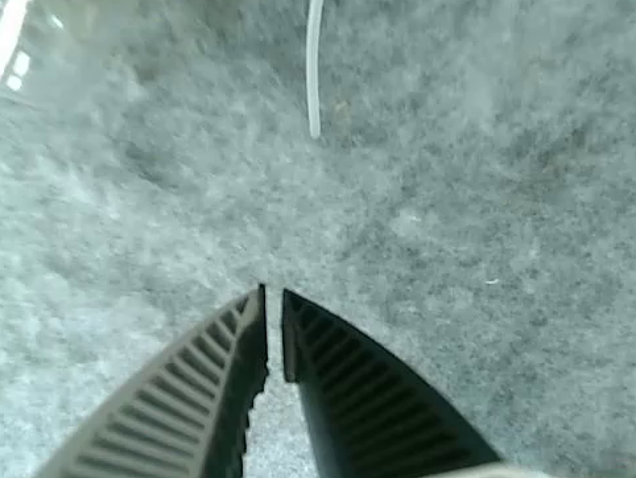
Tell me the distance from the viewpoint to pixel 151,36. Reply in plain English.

Looks like 6.9 in.

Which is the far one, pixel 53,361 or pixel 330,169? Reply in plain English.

Pixel 53,361 is deeper.

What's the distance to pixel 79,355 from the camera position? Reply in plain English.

Close to 8.4 in.

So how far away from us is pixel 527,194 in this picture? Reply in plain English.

The camera is 7.2 in from pixel 527,194.

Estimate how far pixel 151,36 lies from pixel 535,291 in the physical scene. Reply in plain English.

Looks like 5.6 in.

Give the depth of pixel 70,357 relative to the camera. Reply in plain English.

About 8.4 in.

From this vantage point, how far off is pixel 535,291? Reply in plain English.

7.6 in or so.

